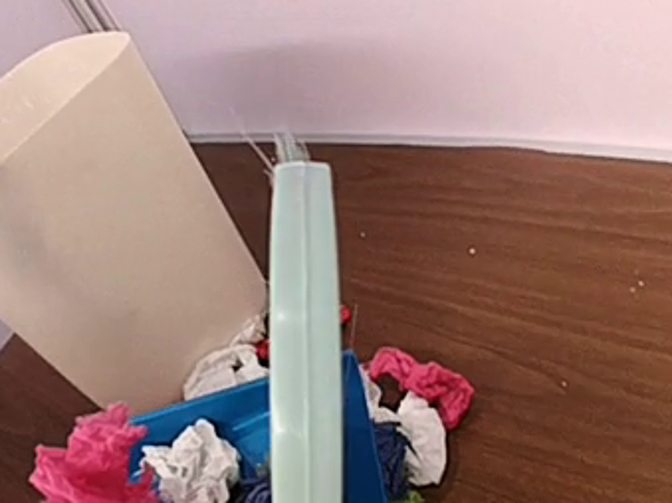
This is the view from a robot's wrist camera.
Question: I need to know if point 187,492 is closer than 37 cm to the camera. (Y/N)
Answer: Y.

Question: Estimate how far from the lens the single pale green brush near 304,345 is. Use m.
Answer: 0.090 m.

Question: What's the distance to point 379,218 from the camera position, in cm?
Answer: 62.3 cm.

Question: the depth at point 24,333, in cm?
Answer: 44.6 cm.

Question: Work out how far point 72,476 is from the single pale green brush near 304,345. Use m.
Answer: 0.108 m.

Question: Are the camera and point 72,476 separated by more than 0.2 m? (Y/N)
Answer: N.

